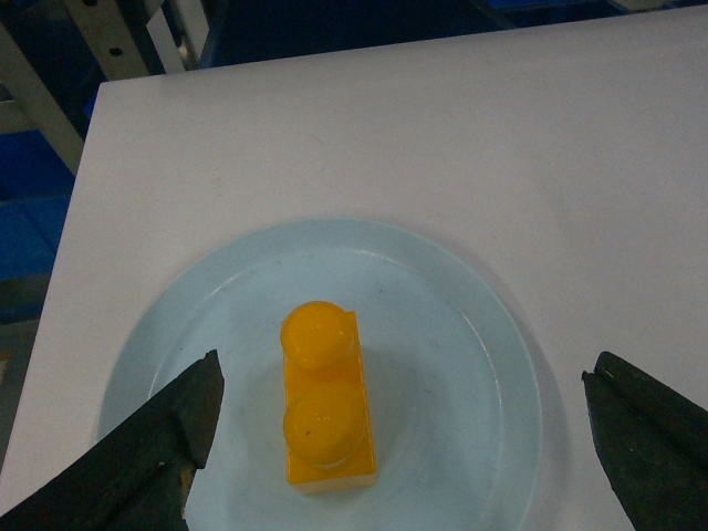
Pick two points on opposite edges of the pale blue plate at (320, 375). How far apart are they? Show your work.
True span ≈ 18.4 cm
Opposite edges: (112, 375), (534, 375)
Span in the image = 534 - 112 = 422 px
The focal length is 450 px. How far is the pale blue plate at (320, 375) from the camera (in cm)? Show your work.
Distance = focal length * true span / span in the image = 450 * 18.4 / 422 = 19.6 cm
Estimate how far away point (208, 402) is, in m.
0.09
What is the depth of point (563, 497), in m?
0.18
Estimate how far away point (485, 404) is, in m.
0.19
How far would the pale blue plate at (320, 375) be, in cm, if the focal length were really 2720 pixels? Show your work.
Distance = focal length * true span / span in the image = 2720 * 18.4 / 422 = 118.6 cm
